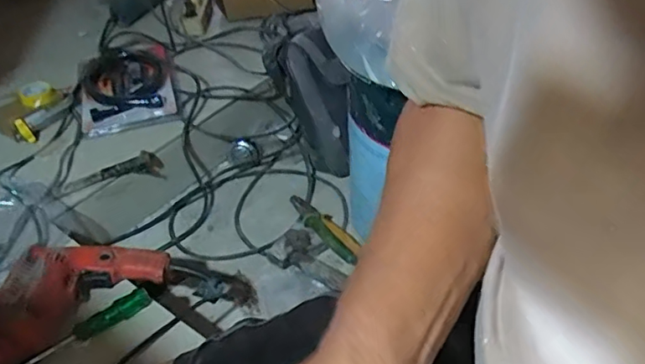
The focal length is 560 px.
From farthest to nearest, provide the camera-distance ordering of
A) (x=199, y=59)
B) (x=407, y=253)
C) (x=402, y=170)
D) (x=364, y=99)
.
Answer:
(x=199, y=59)
(x=364, y=99)
(x=402, y=170)
(x=407, y=253)

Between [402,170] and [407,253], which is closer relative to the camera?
[407,253]

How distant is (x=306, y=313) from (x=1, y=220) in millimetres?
545

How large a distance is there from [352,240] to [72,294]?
42.2 cm

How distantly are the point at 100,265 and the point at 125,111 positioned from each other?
391 mm

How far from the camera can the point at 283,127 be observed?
114.2 cm

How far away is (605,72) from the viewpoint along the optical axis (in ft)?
0.620

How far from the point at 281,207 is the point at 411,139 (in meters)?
0.678

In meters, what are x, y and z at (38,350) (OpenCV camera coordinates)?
(-0.329, 0.195, 0.655)

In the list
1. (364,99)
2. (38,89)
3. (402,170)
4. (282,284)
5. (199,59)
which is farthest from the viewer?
(199,59)

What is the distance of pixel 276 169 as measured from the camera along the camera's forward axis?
1122 millimetres

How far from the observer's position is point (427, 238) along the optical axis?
1.052 feet

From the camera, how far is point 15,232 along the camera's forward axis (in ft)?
2.690

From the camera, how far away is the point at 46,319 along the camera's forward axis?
667mm

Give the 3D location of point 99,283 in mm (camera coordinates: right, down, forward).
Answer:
(-288, 130, 729)

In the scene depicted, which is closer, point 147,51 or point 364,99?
point 364,99

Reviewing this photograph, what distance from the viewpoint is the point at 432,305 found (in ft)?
0.997

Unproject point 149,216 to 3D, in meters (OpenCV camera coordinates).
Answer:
(-0.312, 0.063, 1.019)

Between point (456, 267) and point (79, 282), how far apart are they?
0.556 meters

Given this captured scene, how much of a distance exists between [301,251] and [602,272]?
0.734 meters

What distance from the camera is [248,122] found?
1.112m

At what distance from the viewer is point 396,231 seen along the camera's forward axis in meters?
0.325
